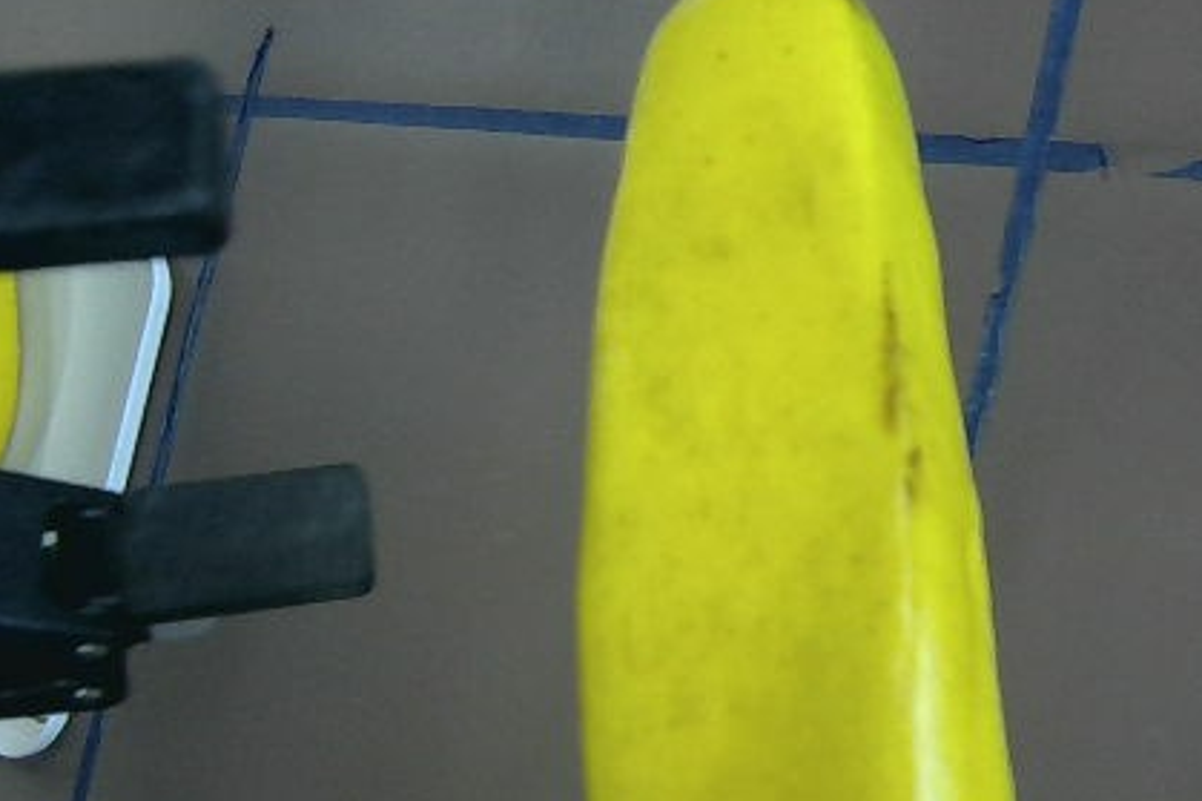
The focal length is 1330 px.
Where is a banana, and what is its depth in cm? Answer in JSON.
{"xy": [796, 753], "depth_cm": 12.0}
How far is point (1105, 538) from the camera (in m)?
0.41
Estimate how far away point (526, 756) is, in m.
0.51
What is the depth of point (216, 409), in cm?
62.6
